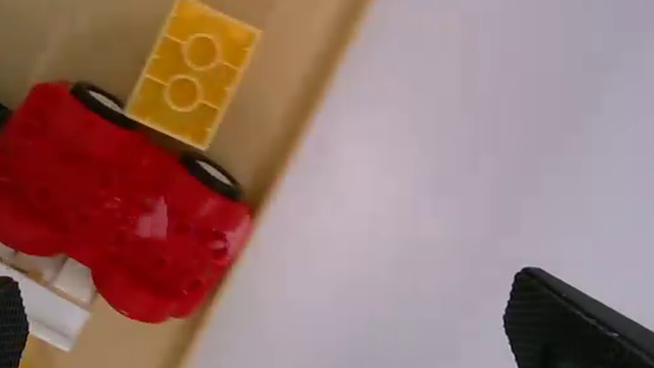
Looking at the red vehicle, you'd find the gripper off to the right in this shot.
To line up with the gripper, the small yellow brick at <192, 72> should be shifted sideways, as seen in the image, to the right.
